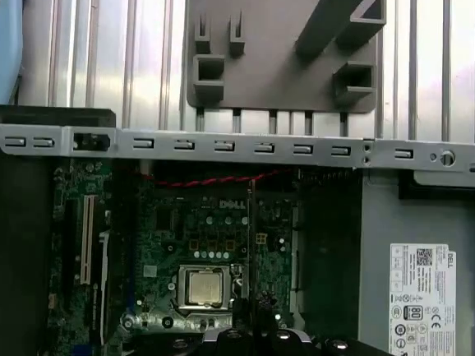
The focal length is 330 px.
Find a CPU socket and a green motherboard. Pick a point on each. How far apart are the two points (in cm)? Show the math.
CPU socket: pixel (204, 285), depth ~ 32.8 cm
Green motherboard: pixel (177, 277), depth ~ 32.7 cm
Offset across the image ~ 2.8 cm
Depth offset = 32.8 - 32.7 = 0.1 cm
Total distance = sqrt(offset across the image**2 + depth offset**2) = sqrt(2.8**2 + 0.1**2) = 2.8 cm
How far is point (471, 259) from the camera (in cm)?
20.1
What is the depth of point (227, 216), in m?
0.329
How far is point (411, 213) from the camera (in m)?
0.200
